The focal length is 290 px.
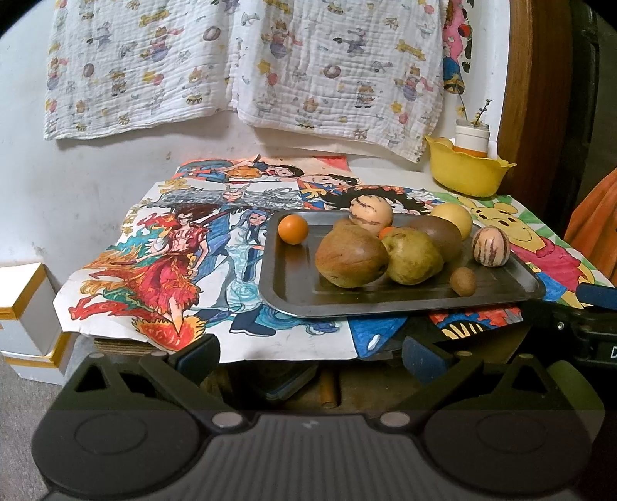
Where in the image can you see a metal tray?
[293, 301]

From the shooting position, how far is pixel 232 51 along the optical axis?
44.1cm

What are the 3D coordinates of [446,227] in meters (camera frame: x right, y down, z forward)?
(0.145, -0.043, 0.282)

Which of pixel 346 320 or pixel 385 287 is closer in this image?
pixel 346 320

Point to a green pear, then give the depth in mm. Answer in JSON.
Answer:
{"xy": [413, 256], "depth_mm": 233}

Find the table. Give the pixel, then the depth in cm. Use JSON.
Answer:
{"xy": [166, 270], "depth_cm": 26.1}

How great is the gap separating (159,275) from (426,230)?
0.276m

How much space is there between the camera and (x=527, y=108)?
0.450 meters

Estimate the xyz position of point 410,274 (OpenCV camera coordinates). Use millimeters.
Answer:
(86, 7, 239)

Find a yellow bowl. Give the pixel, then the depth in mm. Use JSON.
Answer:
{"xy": [467, 174], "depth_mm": 502}

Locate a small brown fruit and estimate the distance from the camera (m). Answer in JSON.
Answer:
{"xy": [463, 281], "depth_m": 0.237}

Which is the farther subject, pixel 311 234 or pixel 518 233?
pixel 518 233

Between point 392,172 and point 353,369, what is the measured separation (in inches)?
22.05

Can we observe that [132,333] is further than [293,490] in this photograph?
Yes

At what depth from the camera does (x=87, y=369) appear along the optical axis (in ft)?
0.203

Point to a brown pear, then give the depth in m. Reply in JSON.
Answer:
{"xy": [349, 260], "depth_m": 0.222}

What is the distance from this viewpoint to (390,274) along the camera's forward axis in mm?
249

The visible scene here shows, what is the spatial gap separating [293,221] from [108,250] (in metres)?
0.223

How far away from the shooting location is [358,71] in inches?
19.63

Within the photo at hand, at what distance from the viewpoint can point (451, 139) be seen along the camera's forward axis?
1.910 ft

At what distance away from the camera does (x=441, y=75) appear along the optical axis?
49.6 centimetres

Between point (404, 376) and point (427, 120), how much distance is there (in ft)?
1.979

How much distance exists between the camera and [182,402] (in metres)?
0.058
